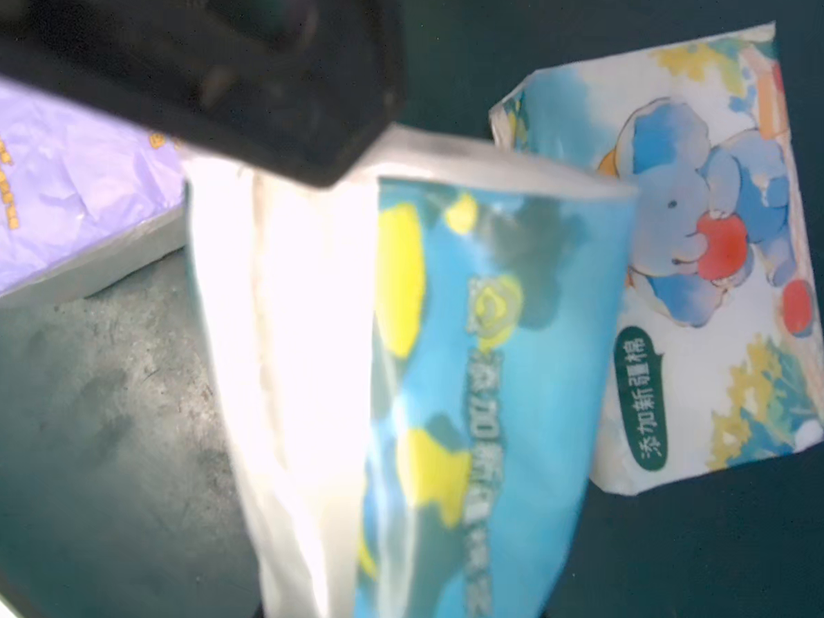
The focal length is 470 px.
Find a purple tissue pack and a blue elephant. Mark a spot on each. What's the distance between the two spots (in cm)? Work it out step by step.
Purple tissue pack: pixel (54, 187), depth ≈ 14.7 cm
Blue elephant: pixel (699, 184), depth ≈ 15.9 cm
Offset across the image ≈ 21.3 cm
Depth offset = 15.9 - 14.7 = 1.2 cm
Total distance = sqrt(offset across the image^2 + depth offset^2) = sqrt(21.3^2 + 1.2^2) = 21.3 cm
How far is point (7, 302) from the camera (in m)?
0.159
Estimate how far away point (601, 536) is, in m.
0.218
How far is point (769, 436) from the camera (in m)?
0.162
